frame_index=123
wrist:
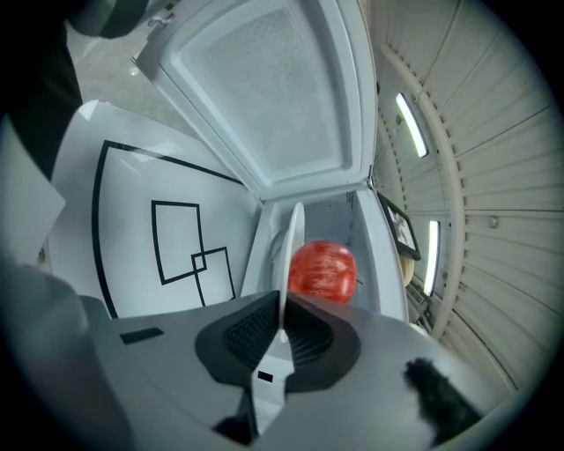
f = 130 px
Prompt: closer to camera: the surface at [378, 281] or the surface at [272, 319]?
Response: surface at [272, 319]

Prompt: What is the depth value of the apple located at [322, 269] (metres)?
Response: 0.126

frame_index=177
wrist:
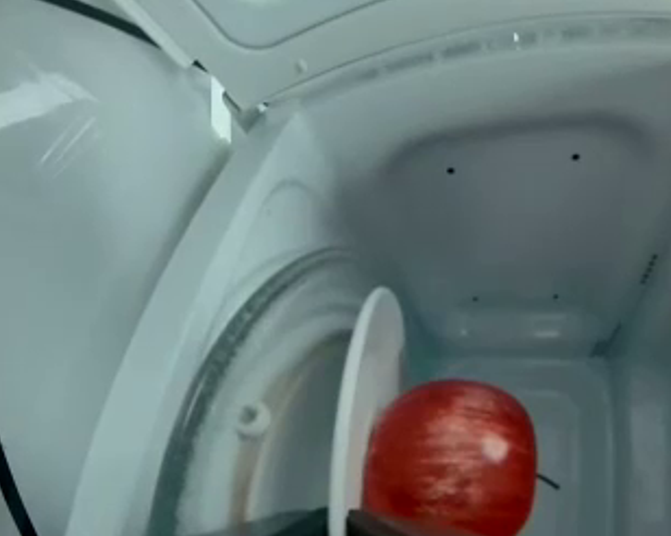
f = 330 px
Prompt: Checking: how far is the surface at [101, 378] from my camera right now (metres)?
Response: 0.103

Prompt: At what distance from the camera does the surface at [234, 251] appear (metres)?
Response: 0.111

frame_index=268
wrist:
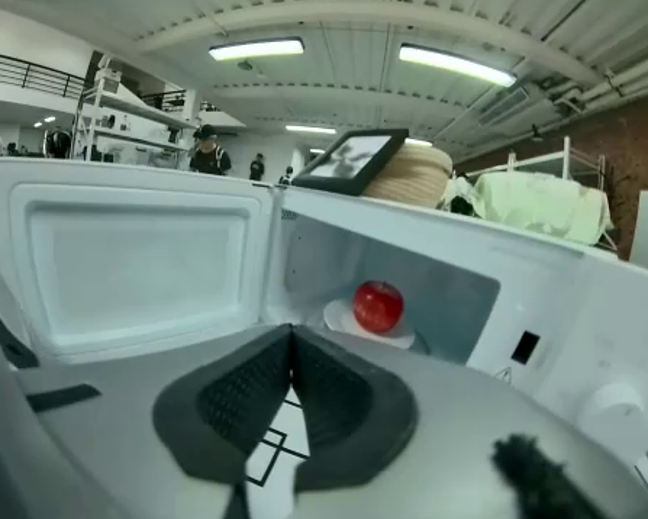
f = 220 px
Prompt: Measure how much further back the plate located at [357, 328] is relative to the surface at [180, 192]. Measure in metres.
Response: 0.147

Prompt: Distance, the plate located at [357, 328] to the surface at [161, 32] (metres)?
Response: 3.439

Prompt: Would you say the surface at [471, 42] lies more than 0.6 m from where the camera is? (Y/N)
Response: Y

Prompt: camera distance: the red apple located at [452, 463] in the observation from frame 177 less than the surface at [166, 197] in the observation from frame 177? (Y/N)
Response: Y

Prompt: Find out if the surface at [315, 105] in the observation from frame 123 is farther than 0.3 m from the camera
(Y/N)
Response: N

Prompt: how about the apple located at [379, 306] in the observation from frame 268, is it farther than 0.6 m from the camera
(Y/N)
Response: N

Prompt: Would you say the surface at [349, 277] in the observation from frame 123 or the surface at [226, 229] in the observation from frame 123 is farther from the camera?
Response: surface at [226, 229] in the observation from frame 123

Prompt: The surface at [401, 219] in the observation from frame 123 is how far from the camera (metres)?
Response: 0.240

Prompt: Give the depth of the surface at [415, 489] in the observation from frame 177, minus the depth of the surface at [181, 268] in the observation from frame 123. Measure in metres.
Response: -0.039

